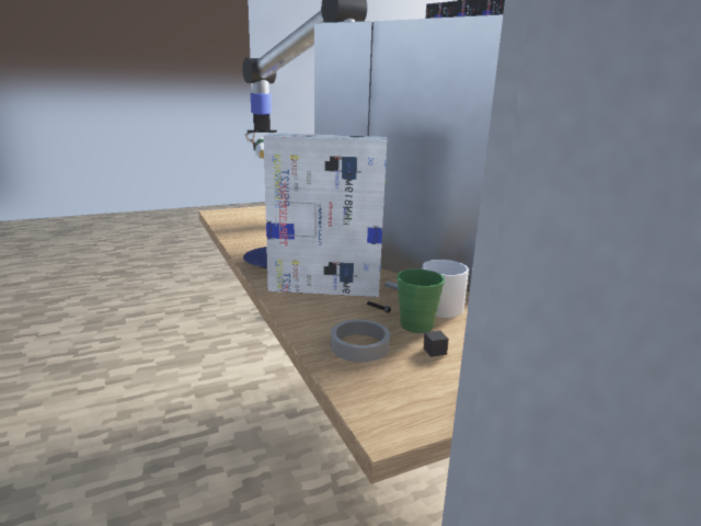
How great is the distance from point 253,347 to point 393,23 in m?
1.893

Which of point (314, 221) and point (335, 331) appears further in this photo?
point (314, 221)

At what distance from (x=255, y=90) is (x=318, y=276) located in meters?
0.998

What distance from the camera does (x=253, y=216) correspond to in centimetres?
147.8

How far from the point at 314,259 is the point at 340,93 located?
35.7 cm

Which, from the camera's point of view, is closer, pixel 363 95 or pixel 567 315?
pixel 567 315

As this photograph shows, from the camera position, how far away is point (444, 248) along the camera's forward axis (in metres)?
0.991

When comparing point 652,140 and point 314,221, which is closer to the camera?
point 652,140

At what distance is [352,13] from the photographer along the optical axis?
48.97 inches

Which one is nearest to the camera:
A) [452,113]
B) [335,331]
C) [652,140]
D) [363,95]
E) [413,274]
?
[652,140]

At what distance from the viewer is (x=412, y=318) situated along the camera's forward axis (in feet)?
2.656

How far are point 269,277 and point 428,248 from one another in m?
0.325

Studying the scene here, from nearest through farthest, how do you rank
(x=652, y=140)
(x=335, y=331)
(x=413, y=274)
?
(x=652, y=140) < (x=335, y=331) < (x=413, y=274)

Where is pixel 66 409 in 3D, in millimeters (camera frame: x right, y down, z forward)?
(-1152, 592, 2009)

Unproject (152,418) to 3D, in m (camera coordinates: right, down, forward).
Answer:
(-0.787, 0.617, 1.972)

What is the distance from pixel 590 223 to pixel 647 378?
0.183 metres

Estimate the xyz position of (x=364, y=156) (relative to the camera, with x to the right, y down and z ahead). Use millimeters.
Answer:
(24, -186, 862)

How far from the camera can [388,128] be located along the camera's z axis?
0.993m

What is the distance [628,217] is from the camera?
342 millimetres

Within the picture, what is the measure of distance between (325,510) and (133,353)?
1.345 meters

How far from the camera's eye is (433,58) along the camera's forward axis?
0.901 m

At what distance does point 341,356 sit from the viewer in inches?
29.08

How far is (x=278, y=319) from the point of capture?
85.3 cm
